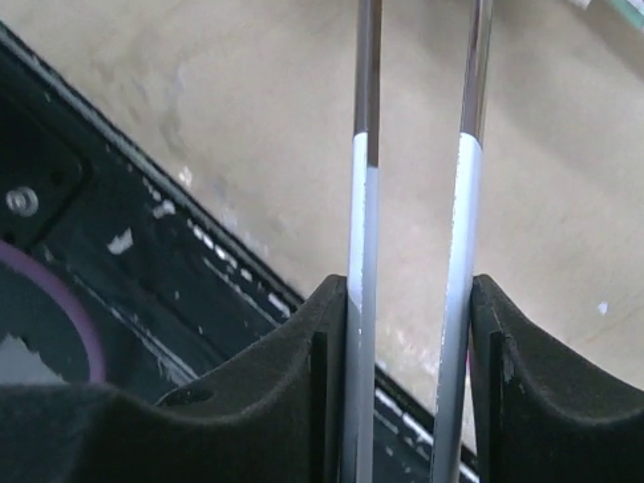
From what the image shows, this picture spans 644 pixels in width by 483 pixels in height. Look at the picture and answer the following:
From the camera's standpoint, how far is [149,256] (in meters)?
0.306

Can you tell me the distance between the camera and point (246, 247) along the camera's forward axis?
0.974ft

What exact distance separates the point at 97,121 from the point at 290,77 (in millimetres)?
101

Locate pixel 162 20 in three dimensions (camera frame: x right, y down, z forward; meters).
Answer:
(-0.076, -0.108, 0.292)

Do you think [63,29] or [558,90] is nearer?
[558,90]

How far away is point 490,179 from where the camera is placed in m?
0.263

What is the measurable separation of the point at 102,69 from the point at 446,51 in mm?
171

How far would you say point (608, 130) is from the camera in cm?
24.7

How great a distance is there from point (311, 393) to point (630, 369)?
0.742 feet

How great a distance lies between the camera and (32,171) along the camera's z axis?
1.007 feet

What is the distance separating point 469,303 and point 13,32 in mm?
286

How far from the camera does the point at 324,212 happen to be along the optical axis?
285 millimetres

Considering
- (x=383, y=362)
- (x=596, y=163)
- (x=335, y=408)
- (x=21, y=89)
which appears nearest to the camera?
(x=335, y=408)

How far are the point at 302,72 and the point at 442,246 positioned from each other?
0.353 feet

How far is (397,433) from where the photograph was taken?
28.8 centimetres

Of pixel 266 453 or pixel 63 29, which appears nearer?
pixel 266 453

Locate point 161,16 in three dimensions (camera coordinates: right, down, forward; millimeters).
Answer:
(-77, -110, 292)

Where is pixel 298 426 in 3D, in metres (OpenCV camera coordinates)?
(-0.003, 0.027, 0.085)

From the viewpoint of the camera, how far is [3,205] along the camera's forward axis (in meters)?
0.312

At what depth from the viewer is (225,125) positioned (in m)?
0.291

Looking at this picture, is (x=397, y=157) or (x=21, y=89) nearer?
(x=397, y=157)

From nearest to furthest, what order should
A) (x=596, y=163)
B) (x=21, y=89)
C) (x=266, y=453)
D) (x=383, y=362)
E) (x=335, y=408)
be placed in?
(x=266, y=453), (x=335, y=408), (x=596, y=163), (x=383, y=362), (x=21, y=89)

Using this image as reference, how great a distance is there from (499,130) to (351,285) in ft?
0.514
